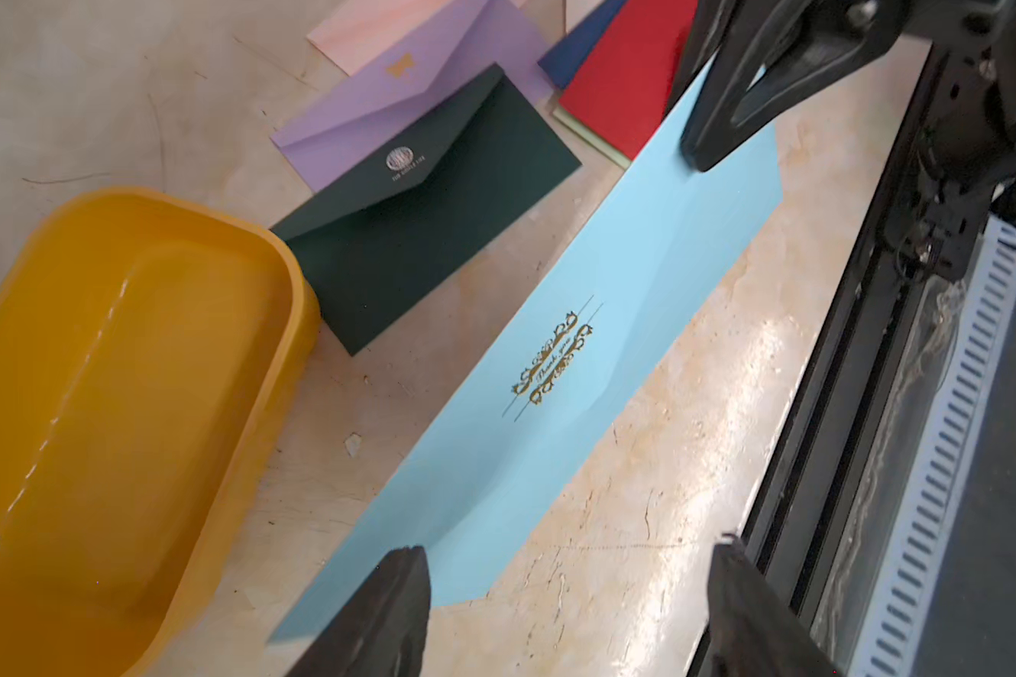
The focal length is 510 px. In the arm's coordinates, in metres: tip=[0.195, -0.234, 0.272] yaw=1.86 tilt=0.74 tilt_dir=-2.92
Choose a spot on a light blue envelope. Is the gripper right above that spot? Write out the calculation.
Light blue envelope: at (522, 422)
Going straight down, the gripper lands at: (539, 508)
Gap right in the picture ≈ -0.006 m
Gap up in the picture ≈ 0.028 m
Picture right, in the arm's axes = (cos(yaw), sin(yaw)) = (cos(1.86), sin(1.86)) = (-0.285, 0.958)
Picture up, in the arm's axes = (-sin(yaw), cos(yaw)) = (-0.958, -0.285)
Move = gap right * picture right + gap up * picture up = -0.006 * (-0.285, 0.958) + 0.028 * (-0.958, -0.285) = (-0.025, -0.014) m
Goal = tip + move = (0.195, -0.234) + (-0.025, -0.014) = (0.170, -0.248) m
Length of the move = sqrt((-0.025)^2 + (-0.014)^2) = 0.029 m
Lined up (within 0.02 m)? 0.029 >= 0.02, so no
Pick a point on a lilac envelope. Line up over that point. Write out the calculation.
Lilac envelope: at (477, 34)
Going straight down, the gripper lands at: (539, 508)
Gap right in the picture ≈ -0.051 m
Gap up in the picture ≈ 0.331 m
Picture right, in the arm's axes = (cos(yaw), sin(yaw)) = (cos(1.86), sin(1.86)) = (-0.285, 0.958)
Picture up, in the arm's axes = (-sin(yaw), cos(yaw)) = (-0.958, -0.285)
Move = gap right * picture right + gap up * picture up = -0.051 * (-0.285, 0.958) + 0.331 * (-0.958, -0.285) = (-0.303, -0.143) m
Goal = tip + move = (0.195, -0.234) + (-0.303, -0.143) = (-0.108, -0.377) m
Length of the move = sqrt((-0.303)^2 + (-0.143)^2) = 0.335 m
Already lined up (within 0.02 m)? 0.335 >= 0.02, so no
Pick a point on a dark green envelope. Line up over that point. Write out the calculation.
Dark green envelope: at (415, 208)
Going straight down, the gripper lands at: (539, 508)
Gap right in the picture ≈ -0.091 m
Gap up in the picture ≈ 0.182 m
Picture right, in the arm's axes = (cos(yaw), sin(yaw)) = (cos(1.86), sin(1.86)) = (-0.285, 0.958)
Picture up, in the arm's axes = (-sin(yaw), cos(yaw)) = (-0.958, -0.285)
Move = gap right * picture right + gap up * picture up = -0.091 * (-0.285, 0.958) + 0.182 * (-0.958, -0.285) = (-0.148, -0.139) m
Goal = tip + move = (0.195, -0.234) + (-0.148, -0.139) = (0.047, -0.373) m
Length of the move = sqrt((-0.148)^2 + (-0.139)^2) = 0.203 m
Already lined up (within 0.02 m)? 0.203 >= 0.02, so no
